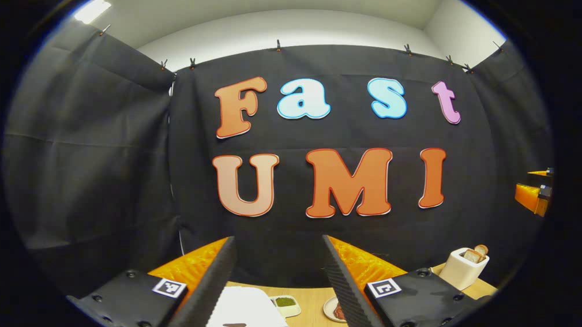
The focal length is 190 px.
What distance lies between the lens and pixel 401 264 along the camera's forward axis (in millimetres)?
630

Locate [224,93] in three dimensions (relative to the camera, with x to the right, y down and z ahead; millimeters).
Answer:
(-355, -434, 889)

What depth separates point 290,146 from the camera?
2.573 ft

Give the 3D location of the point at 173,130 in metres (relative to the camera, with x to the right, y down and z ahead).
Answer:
(-0.677, -0.225, 0.900)

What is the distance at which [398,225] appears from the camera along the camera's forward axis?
66.6 cm

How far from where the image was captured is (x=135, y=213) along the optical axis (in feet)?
1.917

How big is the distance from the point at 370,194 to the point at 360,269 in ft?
2.223

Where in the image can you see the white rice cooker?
(246, 323)

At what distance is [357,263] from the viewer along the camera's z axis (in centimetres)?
9.8

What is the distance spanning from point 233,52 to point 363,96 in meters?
0.865

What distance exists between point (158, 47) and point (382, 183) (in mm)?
1848

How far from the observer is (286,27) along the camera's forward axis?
93.6 centimetres

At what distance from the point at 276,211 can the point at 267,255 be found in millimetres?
264

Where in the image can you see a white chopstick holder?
[463,268]

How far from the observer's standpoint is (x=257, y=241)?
78.3 centimetres

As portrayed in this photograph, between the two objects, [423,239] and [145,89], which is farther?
[145,89]

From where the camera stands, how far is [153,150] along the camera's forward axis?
76.7 centimetres

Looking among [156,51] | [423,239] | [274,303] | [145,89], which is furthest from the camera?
[156,51]
